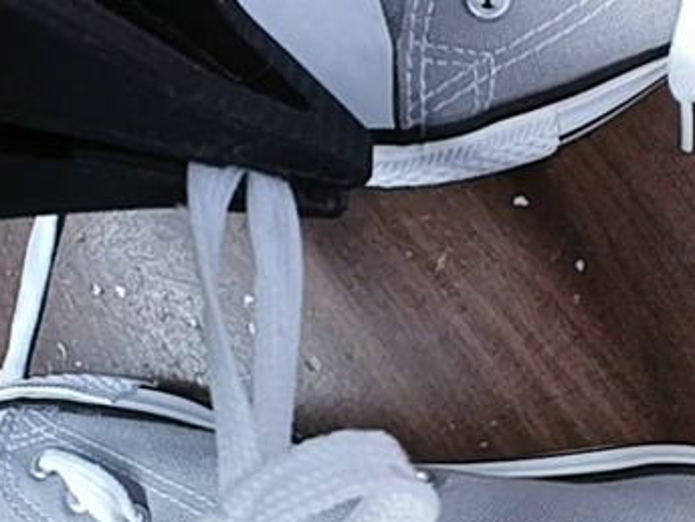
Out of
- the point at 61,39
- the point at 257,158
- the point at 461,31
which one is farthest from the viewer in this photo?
the point at 461,31

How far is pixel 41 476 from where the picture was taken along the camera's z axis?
149mm

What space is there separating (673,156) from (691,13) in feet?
0.15

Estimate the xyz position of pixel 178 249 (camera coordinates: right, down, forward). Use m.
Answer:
(-0.050, -0.003, 0.200)

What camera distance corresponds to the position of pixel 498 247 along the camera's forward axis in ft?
0.55

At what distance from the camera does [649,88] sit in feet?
0.50

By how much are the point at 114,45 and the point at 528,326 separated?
11.8cm

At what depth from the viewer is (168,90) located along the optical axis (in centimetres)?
9.0

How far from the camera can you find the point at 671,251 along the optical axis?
154 millimetres

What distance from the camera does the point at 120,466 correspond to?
0.475 ft

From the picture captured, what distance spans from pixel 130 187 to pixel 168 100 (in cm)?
1.9

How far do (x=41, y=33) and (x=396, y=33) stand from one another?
79 mm

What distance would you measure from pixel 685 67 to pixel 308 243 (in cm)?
10.6

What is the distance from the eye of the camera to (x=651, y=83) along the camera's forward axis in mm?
149

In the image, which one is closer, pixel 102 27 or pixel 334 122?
pixel 102 27

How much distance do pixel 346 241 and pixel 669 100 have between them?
9.3 centimetres

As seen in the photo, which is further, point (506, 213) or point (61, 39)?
point (506, 213)

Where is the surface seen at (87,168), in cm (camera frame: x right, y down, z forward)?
(-4.0, -1.5, 10.0)

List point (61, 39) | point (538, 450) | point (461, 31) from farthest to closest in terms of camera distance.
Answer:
point (538, 450) > point (461, 31) > point (61, 39)

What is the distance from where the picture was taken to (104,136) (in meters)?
0.09

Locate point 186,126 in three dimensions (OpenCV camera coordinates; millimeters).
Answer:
(-23, -19, 95)

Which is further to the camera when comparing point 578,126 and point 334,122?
point 578,126

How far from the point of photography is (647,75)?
144 millimetres
